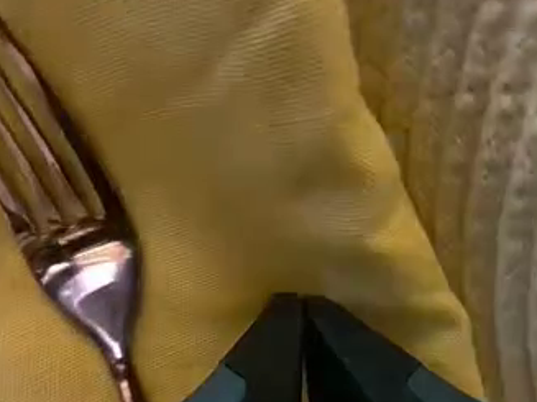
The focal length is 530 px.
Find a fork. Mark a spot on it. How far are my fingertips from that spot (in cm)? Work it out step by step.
Where the fingertips would meet: at (297, 317), depth ≈ 11.0 cm
Fork: at (74, 237), depth ≈ 10.6 cm
Ahead = object depth − fingertip depth = 10.6 − 11.0 = -0.4 cm
Right of the fingertips ≈ -4.5 cm
Down from the fingertips ≈ -1.7 cm
Straight-line distance = √(ahead² + right² + down²) = √((-0.4)² + (-4.5)² + (-1.7)²) = 4.8 cm
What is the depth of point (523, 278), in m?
0.11
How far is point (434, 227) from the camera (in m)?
0.11
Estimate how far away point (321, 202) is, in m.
0.10
